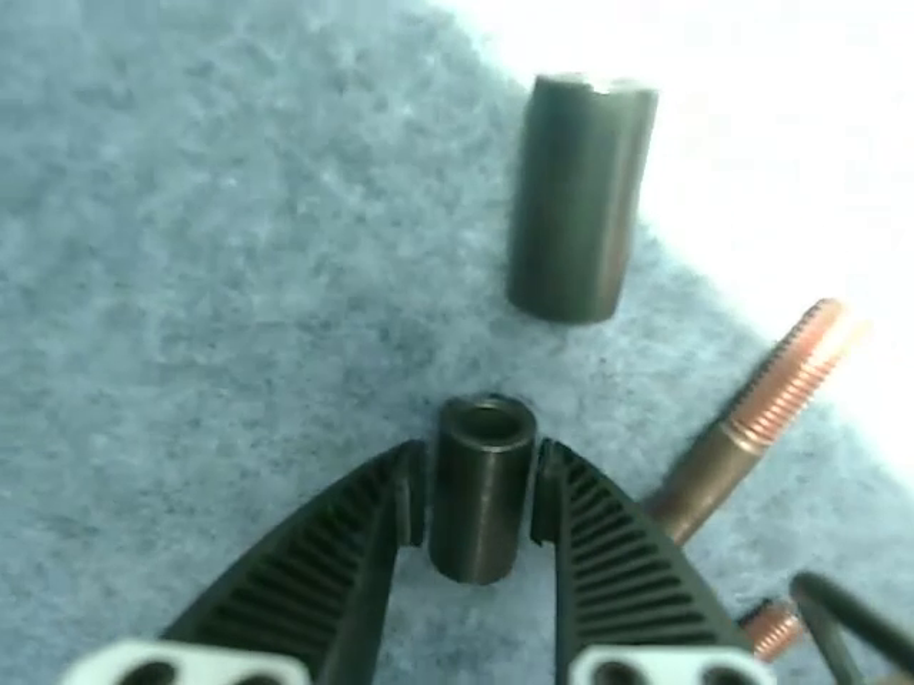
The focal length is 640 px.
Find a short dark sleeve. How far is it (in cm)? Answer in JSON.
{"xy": [484, 503], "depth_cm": 11.3}
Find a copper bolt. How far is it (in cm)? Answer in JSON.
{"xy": [757, 430], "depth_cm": 11.5}
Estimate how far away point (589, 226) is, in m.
0.090
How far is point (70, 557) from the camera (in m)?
0.145
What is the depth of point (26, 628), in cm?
15.8
